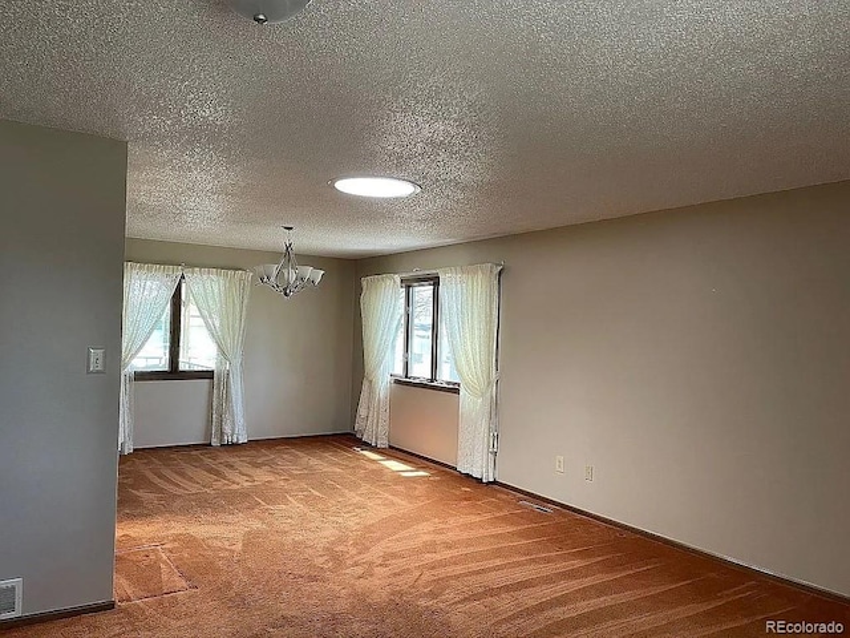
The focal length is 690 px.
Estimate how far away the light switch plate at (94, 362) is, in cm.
312.5
